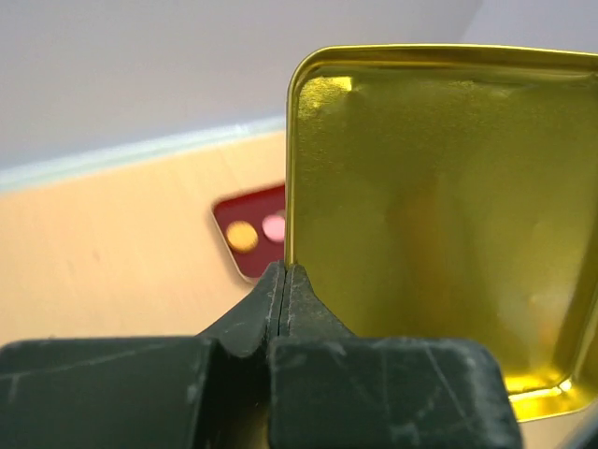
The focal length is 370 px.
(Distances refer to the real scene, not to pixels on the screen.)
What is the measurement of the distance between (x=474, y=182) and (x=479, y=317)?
0.225 feet

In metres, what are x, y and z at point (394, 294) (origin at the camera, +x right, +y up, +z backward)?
(0.042, -0.029, -0.164)

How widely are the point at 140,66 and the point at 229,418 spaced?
61.1cm

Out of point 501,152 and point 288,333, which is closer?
point 288,333

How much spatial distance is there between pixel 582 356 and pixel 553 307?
0.036m

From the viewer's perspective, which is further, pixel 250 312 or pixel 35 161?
pixel 35 161

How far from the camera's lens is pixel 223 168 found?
0.654 meters

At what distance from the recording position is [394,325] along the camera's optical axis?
16.9 centimetres

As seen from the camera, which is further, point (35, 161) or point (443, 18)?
point (443, 18)

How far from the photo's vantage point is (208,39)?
1.840ft

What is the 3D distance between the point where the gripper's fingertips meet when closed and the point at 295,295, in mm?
45

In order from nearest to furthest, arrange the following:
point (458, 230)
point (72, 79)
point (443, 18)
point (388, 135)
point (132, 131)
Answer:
point (388, 135) < point (458, 230) < point (72, 79) < point (132, 131) < point (443, 18)

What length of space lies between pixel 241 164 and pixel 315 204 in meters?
0.550

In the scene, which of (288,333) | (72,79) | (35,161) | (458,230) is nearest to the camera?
(288,333)

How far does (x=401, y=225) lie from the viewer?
6.04 inches

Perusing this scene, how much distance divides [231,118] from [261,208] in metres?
0.222

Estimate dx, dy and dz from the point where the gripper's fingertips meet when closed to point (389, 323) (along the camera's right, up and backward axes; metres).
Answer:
(0.046, -0.027, -0.018)

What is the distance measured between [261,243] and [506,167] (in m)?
0.462

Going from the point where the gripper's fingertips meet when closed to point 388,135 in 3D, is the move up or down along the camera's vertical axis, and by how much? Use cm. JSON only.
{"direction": "up", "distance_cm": 5.2}

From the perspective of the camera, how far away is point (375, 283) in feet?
0.526

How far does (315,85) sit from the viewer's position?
0.127 metres

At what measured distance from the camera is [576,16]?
0.656 metres

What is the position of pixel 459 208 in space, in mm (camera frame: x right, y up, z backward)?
(67, 9, -155)

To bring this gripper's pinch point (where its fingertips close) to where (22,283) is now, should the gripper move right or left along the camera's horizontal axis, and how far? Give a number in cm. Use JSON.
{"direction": "left", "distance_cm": 35.8}

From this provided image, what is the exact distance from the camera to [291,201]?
13.9 centimetres

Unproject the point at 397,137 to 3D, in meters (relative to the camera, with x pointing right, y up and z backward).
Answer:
(0.036, 0.035, -0.139)

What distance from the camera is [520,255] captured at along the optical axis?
16.9 cm
